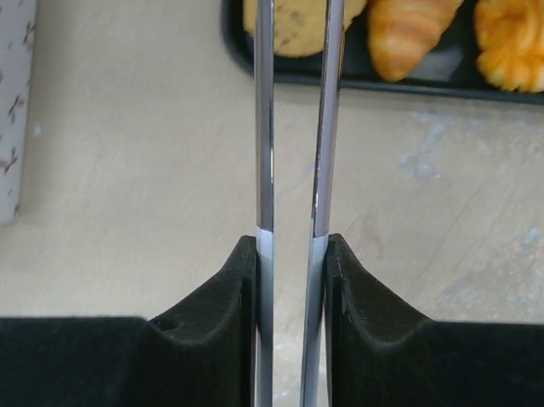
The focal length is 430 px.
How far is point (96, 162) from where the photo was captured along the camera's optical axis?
0.972 feet

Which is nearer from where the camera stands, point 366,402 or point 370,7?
point 366,402

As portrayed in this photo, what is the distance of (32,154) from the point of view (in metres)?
0.293

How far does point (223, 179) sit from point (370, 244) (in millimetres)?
118

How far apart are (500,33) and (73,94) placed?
302 millimetres

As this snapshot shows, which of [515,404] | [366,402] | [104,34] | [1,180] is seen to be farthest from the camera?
[104,34]

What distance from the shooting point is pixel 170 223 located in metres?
0.302

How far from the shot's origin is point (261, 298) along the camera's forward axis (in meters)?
0.125

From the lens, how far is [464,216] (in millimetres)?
319

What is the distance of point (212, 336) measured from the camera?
6.3 centimetres

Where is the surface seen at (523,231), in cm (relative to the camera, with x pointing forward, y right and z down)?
(32.3, 20.0, 2.2)

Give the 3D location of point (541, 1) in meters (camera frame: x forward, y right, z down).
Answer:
(0.292, 0.196, -0.147)

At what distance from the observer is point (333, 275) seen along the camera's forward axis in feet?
0.355

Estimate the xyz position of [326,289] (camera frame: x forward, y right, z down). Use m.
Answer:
(0.130, 0.017, 0.026)

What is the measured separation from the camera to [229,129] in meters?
0.302

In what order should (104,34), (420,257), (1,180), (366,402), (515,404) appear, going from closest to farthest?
(515,404) < (366,402) < (1,180) < (104,34) < (420,257)

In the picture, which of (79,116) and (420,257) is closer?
(79,116)

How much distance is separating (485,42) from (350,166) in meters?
0.134

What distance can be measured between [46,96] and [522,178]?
1.164 feet

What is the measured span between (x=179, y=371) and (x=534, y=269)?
1.166 ft

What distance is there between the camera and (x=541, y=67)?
292mm

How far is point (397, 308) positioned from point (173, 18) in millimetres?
275

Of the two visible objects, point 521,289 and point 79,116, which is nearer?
point 79,116
